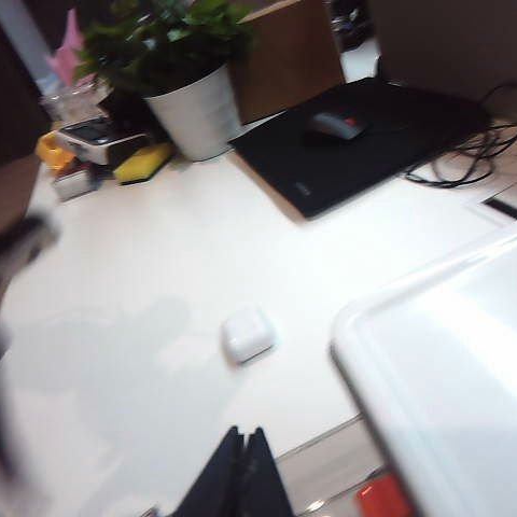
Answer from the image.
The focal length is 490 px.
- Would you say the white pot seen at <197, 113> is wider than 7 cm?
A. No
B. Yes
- B
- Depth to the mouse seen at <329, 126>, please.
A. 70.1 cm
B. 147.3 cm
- A
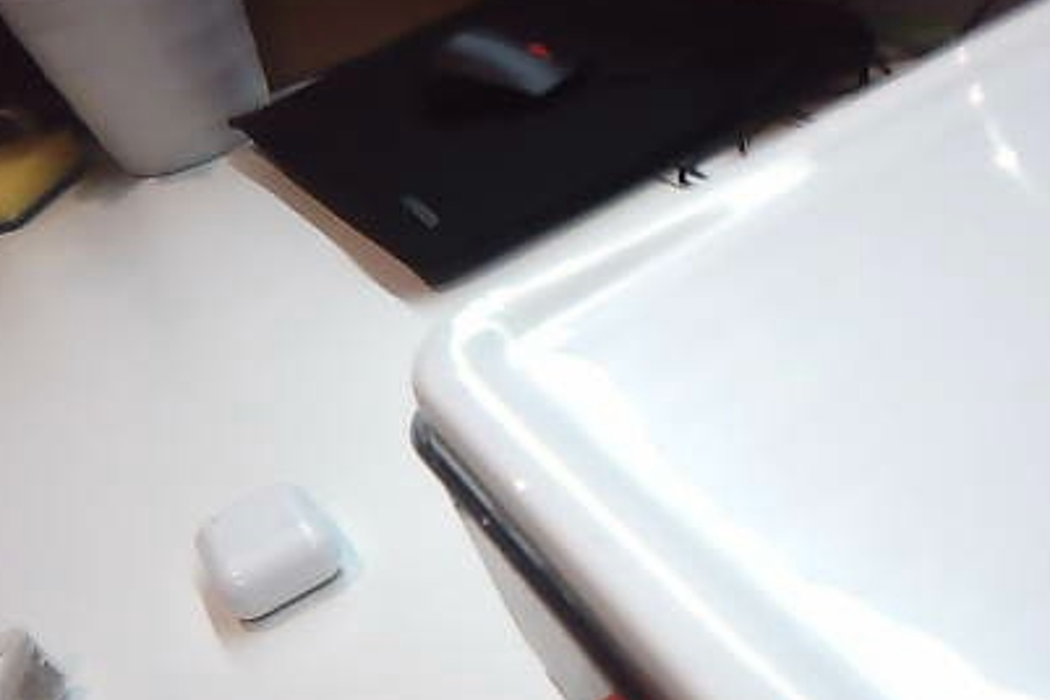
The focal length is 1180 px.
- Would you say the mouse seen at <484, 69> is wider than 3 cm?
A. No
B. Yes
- B
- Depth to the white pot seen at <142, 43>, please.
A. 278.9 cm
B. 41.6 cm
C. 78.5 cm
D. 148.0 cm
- C
